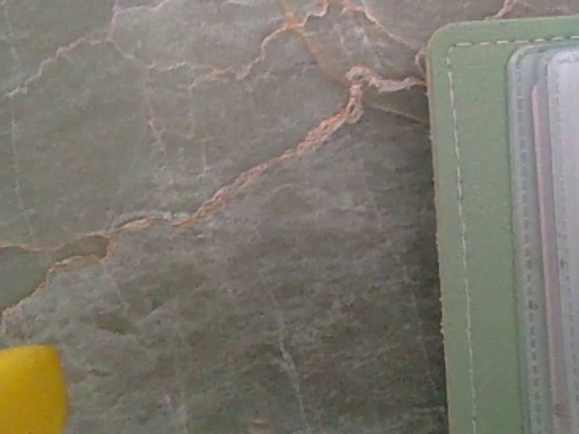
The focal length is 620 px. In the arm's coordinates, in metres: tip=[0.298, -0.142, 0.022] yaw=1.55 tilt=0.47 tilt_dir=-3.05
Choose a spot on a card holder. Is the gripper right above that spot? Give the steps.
Card holder: at (475, 272)
Where the gripper would land: (370, 332)
Error right in the image ≈ 0.018 m
Error up in the image ≈ 0.011 m
Image right, in the arm's axes = (cos(yaw), sin(yaw)) = (cos(1.55), sin(1.55)) = (0.021, 1.000)
Image up, in the arm's axes = (-sin(yaw), cos(yaw)) = (-1.000, 0.021)
Move = error right × image right + error up × image up = 0.018 × (0.021, 1.000) + 0.011 × (-1.000, 0.021) = (-0.011, 0.018) m
New position = tip + move = (0.298, -0.142) + (-0.011, 0.018) = (0.287, -0.124) m
Distance to move = √((-0.011)² + 0.018²) = 0.021 m
Lined up (within 0.02 m)? 0.021 ≥ 0.02, so no
